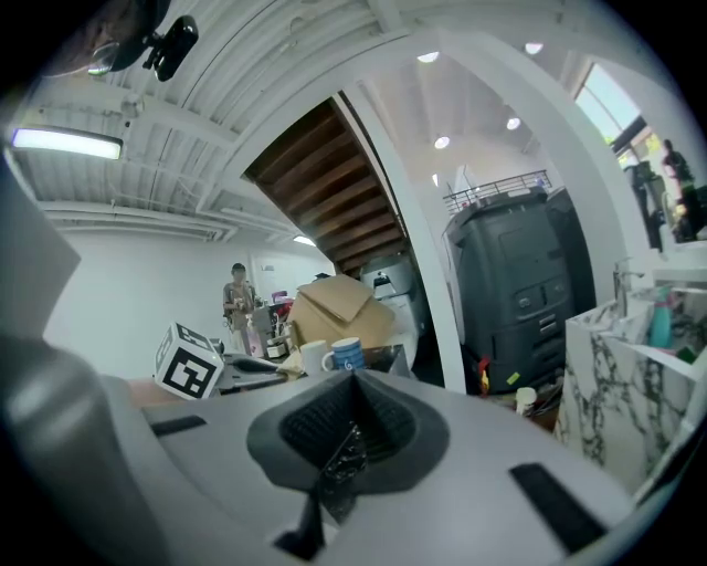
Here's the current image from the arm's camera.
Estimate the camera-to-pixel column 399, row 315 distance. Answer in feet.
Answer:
3.7
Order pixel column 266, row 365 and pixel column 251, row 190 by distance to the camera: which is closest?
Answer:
pixel column 266, row 365
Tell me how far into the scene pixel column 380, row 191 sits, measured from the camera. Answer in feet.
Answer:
6.0
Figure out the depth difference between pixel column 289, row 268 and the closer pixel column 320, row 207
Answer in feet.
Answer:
5.0
